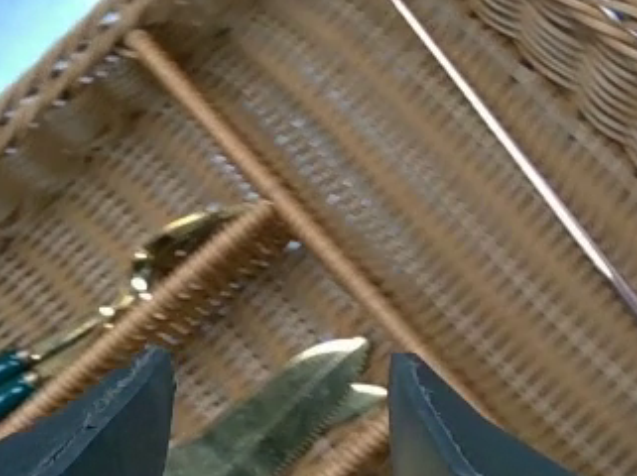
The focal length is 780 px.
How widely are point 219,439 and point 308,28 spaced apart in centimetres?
17.5

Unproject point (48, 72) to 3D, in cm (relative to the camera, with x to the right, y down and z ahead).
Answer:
(-10.3, -6.3, 29.8)

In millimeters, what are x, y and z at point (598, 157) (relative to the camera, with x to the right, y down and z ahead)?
(106, -30, 298)

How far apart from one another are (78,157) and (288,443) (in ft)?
0.495

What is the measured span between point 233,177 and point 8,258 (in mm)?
108

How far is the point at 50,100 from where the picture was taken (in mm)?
298

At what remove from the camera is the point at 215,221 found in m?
0.312

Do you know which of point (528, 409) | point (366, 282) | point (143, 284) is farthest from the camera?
point (143, 284)

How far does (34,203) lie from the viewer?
13.30 inches

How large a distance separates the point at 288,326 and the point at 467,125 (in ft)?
0.351

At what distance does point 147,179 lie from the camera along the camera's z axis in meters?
0.338

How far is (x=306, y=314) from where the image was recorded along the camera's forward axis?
0.312 m

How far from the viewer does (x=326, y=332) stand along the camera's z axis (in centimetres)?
31.0

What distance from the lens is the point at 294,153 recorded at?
0.327 meters

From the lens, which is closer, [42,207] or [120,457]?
[120,457]

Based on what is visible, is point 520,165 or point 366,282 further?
point 520,165

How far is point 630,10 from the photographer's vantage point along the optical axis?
0.842ft

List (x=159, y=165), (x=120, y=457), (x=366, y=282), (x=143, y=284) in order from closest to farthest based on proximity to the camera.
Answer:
(x=120, y=457), (x=366, y=282), (x=143, y=284), (x=159, y=165)

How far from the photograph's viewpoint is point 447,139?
314mm

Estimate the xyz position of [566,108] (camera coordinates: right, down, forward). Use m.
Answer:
(0.096, -0.050, 0.305)

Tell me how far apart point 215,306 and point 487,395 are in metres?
0.111

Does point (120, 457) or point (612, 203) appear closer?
point (120, 457)

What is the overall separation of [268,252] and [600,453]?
143 mm
